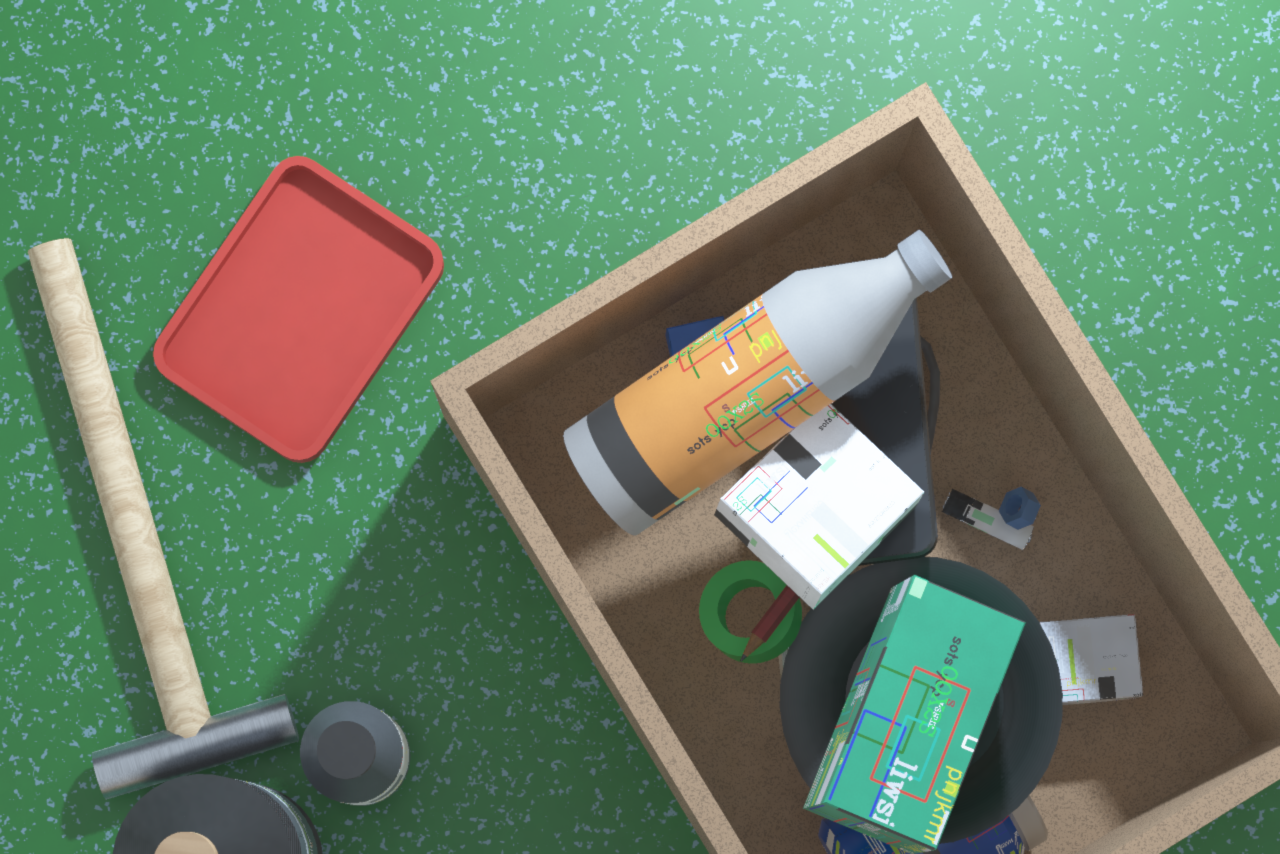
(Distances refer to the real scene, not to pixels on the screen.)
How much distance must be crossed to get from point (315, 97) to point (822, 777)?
1.610ft

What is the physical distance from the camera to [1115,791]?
225.4 centimetres

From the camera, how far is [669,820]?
88.73 inches

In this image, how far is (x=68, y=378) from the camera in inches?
88.84

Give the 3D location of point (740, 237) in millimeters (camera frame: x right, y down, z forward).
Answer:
(53, -101, 2174)

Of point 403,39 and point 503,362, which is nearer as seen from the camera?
point 503,362

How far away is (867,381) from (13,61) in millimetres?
519

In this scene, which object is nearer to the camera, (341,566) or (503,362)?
(503,362)

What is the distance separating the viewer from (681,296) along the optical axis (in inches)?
89.31

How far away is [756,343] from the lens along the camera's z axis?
2.095 m

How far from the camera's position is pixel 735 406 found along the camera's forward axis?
6.883 ft

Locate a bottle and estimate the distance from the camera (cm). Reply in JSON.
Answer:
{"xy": [746, 383], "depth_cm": 209.5}

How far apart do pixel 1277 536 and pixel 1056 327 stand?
9.43 inches

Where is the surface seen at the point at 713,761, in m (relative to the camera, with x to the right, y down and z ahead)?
(0.040, 0.184, 2.254)

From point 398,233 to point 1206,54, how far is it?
0.464m

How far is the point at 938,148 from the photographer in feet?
6.963

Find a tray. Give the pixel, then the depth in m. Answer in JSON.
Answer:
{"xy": [299, 309], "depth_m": 2.279}

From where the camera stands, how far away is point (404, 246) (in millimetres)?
2283
